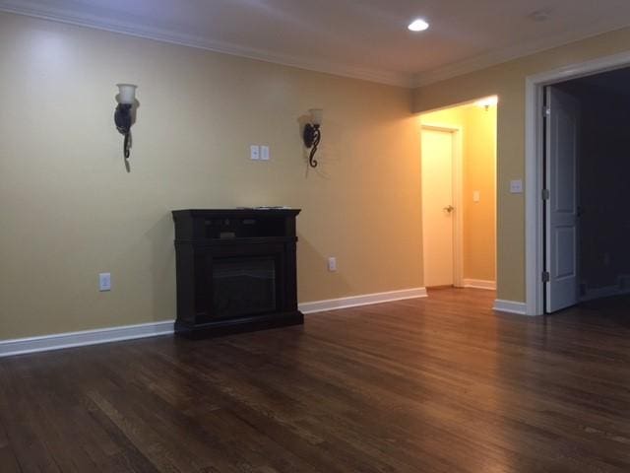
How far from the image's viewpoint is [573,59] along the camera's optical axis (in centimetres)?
393

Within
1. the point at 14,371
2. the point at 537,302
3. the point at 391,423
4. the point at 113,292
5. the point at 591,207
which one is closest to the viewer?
the point at 391,423

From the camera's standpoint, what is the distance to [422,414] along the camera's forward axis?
7.14 feet

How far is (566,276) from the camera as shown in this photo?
454 centimetres

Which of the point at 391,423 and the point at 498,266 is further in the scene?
the point at 498,266

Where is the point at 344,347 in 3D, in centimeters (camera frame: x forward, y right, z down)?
(335, 19, 71)

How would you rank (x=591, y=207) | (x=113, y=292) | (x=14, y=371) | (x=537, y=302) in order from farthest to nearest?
(x=591, y=207) → (x=537, y=302) → (x=113, y=292) → (x=14, y=371)

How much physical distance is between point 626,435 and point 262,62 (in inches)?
141

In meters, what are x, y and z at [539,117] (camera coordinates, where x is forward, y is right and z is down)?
(4.23, 1.82, -0.96)

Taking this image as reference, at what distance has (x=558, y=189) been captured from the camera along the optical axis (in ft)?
14.4

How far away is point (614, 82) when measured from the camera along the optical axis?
4953 mm

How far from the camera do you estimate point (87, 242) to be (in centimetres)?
352

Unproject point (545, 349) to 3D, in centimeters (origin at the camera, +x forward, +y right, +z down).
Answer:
(320, 141, 69)

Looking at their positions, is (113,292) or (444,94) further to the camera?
(444,94)

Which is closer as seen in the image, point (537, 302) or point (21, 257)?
point (21, 257)

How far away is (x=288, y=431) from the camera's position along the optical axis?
2027 millimetres

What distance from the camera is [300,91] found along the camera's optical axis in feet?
14.8

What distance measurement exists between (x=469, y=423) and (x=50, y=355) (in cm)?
254

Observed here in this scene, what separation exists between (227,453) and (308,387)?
76 cm

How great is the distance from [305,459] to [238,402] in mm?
649

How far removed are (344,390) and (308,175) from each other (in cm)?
245

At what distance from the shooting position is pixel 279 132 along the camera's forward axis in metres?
4.40

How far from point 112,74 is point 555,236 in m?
3.66
